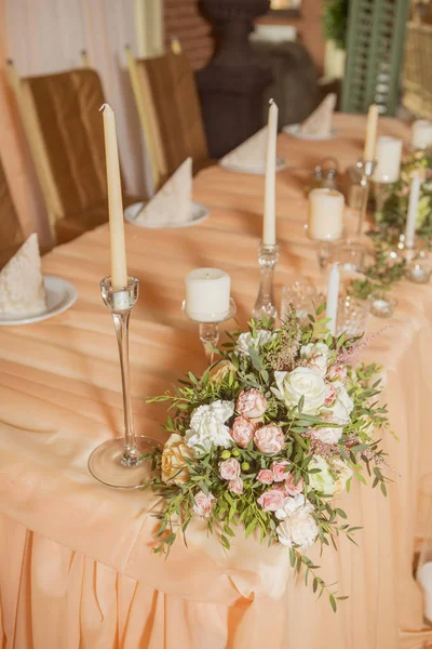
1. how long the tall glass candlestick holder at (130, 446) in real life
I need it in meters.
0.322m.
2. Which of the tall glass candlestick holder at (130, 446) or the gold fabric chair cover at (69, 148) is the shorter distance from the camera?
The tall glass candlestick holder.
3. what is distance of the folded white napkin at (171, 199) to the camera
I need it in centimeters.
231.3cm.
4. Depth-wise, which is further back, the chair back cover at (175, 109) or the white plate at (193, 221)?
The chair back cover.
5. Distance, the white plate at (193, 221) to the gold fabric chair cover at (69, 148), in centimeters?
74.1cm.
